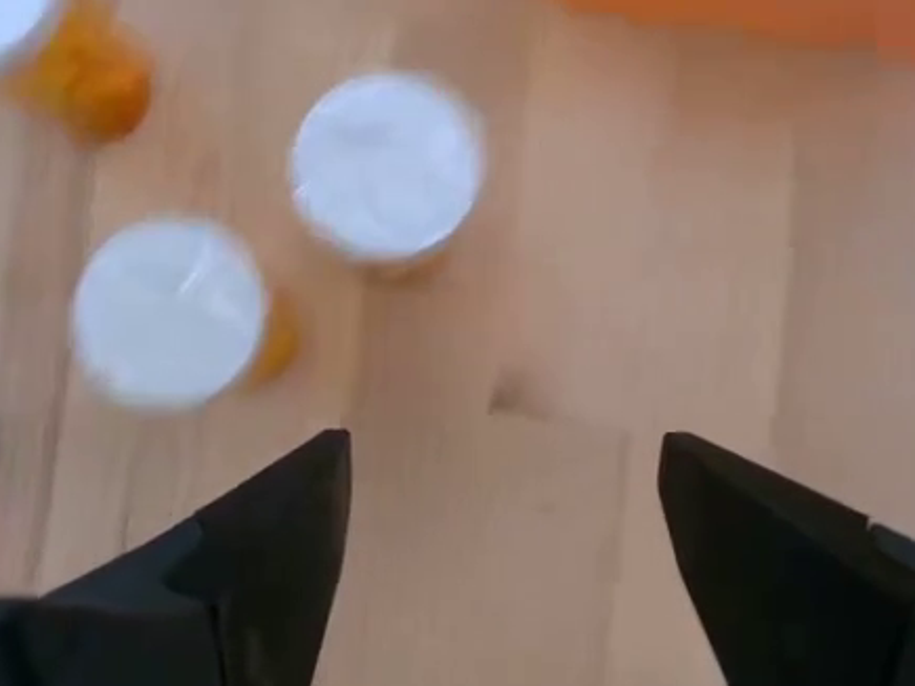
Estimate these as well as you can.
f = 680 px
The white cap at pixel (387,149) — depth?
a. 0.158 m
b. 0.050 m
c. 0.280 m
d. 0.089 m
a.
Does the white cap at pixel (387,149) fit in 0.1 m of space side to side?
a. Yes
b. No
a.
